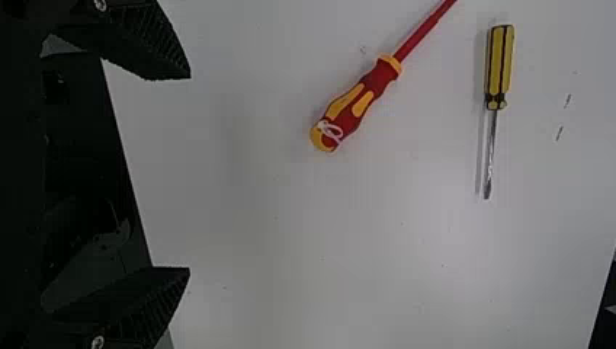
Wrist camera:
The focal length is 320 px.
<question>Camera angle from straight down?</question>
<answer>Approximately 22°</answer>
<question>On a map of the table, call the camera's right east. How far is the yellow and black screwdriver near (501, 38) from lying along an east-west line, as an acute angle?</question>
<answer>Approximately 79°</answer>
